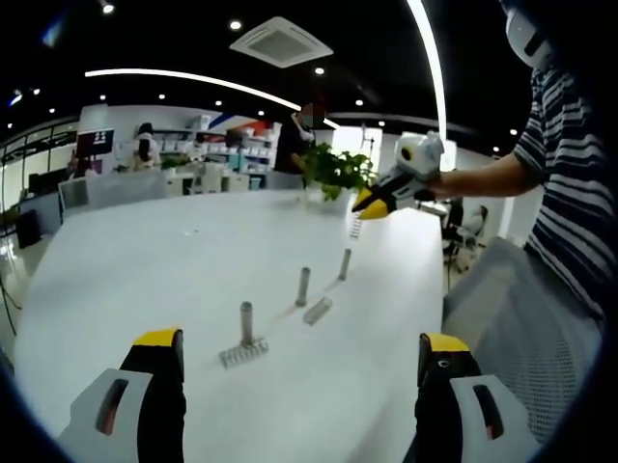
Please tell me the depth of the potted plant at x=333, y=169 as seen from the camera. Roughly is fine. 88cm
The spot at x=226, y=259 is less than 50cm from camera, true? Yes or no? yes
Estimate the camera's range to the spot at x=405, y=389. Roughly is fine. 15cm
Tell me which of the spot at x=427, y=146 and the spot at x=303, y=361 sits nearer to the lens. the spot at x=303, y=361
